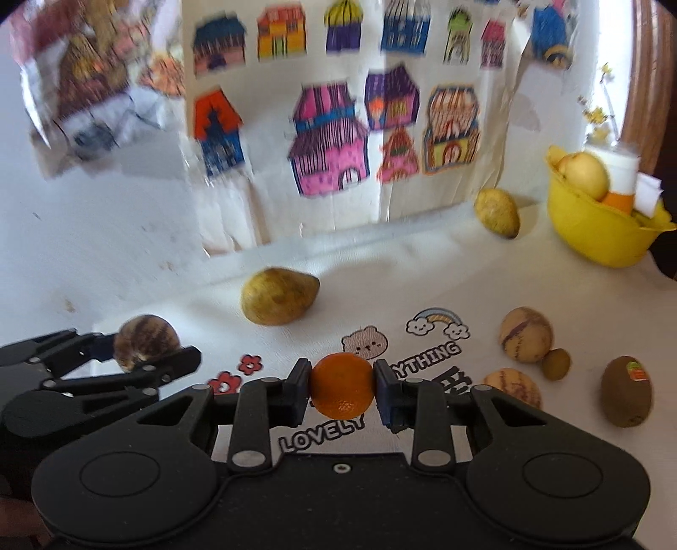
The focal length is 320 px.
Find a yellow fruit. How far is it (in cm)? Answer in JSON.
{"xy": [494, 205], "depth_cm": 35.6}
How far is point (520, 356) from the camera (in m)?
0.232
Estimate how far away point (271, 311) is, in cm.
25.8
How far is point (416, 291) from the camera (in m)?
0.315
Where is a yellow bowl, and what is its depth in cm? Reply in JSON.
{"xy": [609, 237], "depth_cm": 27.5}
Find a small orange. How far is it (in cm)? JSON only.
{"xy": [342, 380], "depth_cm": 12.8}
